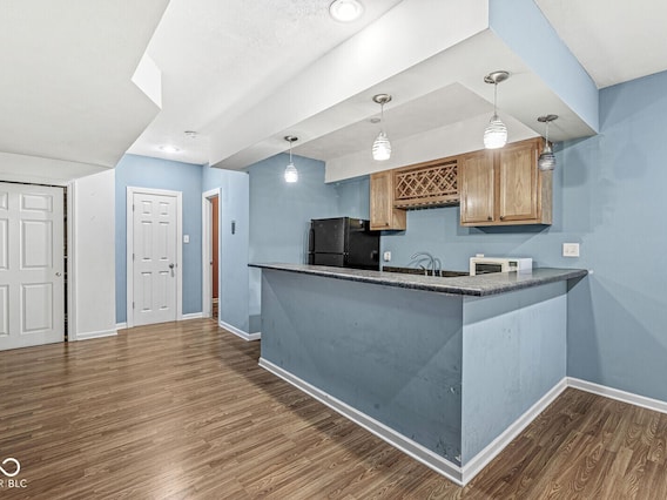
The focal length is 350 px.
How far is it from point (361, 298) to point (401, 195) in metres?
2.16

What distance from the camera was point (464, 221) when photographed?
11.8 ft

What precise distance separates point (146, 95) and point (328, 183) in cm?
311

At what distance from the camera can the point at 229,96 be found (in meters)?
3.22

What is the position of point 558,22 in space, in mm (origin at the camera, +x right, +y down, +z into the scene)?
(1338, -1351, 2085)

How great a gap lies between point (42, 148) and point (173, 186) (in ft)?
6.75

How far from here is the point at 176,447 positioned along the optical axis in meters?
2.20

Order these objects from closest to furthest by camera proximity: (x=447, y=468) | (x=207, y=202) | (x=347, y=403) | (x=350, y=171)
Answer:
(x=447, y=468) → (x=347, y=403) → (x=350, y=171) → (x=207, y=202)

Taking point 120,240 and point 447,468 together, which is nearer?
point 447,468

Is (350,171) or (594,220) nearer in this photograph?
(594,220)

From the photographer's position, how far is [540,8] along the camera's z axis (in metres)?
1.96

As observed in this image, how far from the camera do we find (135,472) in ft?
6.44

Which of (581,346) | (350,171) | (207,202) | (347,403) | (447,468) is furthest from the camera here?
(207,202)

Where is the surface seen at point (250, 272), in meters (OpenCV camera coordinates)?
(-1.09, 0.30, 4.63)

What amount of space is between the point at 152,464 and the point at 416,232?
3504mm

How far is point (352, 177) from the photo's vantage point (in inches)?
189

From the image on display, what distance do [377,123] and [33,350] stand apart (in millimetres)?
4727

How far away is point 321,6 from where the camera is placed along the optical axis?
199cm

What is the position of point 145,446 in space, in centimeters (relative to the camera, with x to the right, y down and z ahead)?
(-118, 124, 221)

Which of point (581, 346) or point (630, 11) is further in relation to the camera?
point (581, 346)

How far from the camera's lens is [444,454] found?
77.0 inches

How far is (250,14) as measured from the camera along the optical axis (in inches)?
81.4

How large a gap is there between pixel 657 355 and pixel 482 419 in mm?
1760
